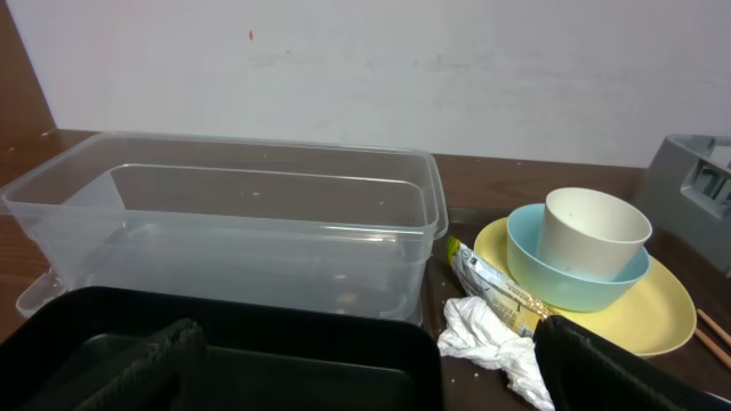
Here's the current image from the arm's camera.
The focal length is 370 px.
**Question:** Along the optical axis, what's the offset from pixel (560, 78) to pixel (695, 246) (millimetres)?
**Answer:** -147 millimetres

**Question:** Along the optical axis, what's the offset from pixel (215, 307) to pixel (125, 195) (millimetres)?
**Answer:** 117 millimetres

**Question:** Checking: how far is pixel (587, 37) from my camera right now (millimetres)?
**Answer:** 514 millimetres

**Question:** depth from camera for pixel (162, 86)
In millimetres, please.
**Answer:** 580 millimetres

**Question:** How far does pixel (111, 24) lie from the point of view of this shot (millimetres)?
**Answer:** 539 millimetres

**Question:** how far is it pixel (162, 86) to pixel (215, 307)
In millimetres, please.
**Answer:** 465 millimetres

